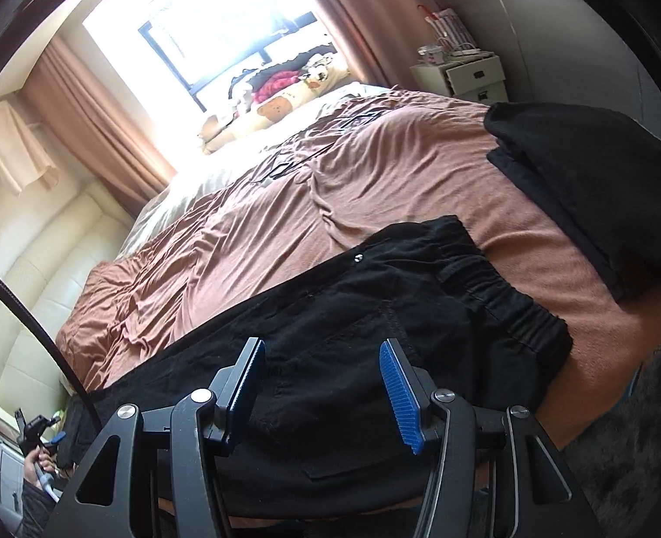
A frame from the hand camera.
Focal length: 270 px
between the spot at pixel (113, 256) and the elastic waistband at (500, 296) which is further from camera The spot at pixel (113, 256).
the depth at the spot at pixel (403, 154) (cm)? About 50.0 cm.
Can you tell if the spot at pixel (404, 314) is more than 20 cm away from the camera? Yes.
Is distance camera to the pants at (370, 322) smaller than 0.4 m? Yes.
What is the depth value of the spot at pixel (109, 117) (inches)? About 41.8 in.
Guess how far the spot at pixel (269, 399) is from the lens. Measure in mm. About 234 mm.
